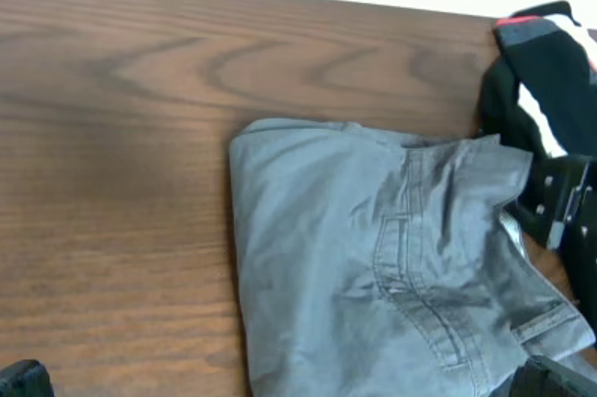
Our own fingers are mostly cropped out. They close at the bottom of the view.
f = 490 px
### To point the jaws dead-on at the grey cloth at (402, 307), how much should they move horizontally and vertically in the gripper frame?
Right by 8.6 cm / down by 14.7 cm.

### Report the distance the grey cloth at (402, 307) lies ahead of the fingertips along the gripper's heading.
21.8 cm.

